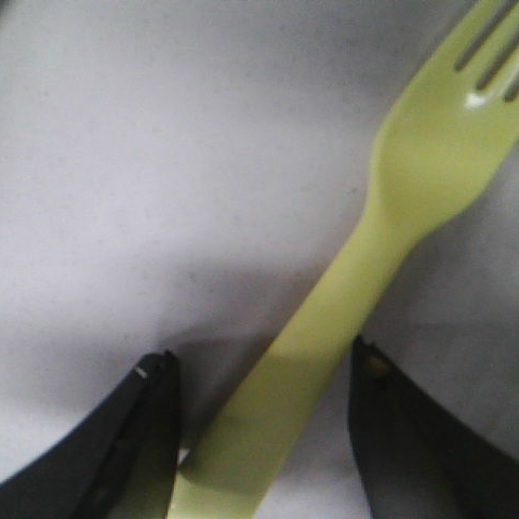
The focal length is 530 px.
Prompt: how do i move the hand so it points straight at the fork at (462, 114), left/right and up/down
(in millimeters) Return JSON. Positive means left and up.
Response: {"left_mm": -38, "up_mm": 58}

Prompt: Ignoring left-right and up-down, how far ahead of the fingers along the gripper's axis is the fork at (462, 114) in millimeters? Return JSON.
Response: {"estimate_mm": 11}

